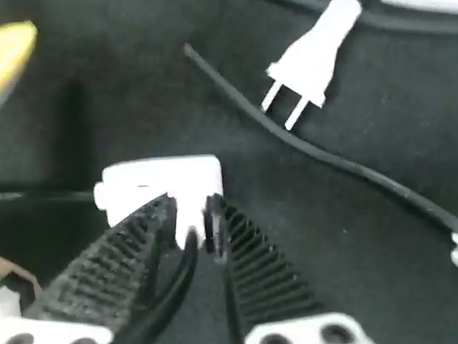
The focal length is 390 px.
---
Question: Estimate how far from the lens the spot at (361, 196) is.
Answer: 173mm.

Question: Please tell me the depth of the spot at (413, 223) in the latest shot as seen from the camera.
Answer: 172mm.

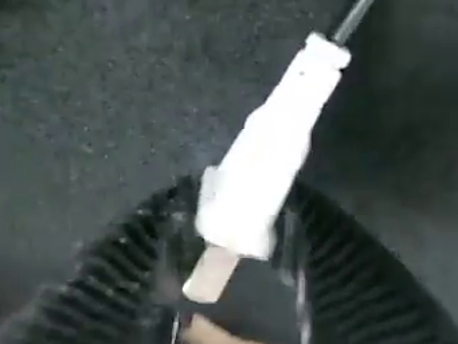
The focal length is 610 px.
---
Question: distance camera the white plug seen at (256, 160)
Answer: 113mm.

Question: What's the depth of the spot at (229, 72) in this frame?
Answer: 124mm.

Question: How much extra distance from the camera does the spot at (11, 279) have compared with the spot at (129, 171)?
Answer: 37mm.

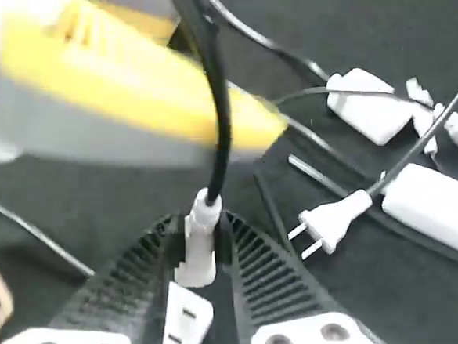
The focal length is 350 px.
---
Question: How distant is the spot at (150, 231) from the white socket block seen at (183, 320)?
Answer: 81mm.

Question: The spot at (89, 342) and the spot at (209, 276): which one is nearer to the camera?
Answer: The spot at (89, 342).

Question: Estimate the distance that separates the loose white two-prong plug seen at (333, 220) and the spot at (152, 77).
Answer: 157mm.

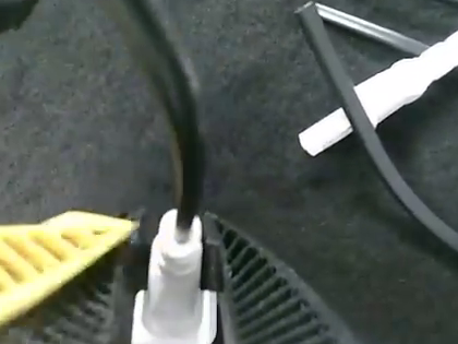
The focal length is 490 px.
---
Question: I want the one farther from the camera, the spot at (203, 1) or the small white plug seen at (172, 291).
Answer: The spot at (203, 1).

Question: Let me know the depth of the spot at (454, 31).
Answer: 150mm.

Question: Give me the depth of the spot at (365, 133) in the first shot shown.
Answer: 168mm.

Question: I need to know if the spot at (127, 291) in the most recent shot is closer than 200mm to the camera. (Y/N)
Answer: Y.

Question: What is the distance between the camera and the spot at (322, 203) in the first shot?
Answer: 176mm.

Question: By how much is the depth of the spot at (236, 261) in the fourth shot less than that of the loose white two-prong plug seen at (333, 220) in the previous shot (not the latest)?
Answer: 84mm.

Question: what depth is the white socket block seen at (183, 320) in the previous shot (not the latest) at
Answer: 173mm.

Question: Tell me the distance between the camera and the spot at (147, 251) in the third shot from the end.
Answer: 110mm.

